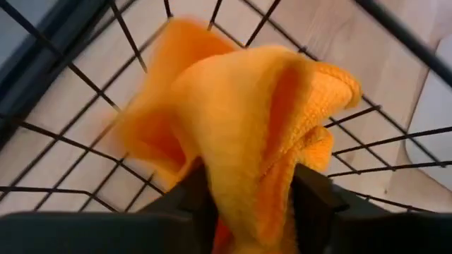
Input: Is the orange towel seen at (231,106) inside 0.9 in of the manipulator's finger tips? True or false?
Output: false
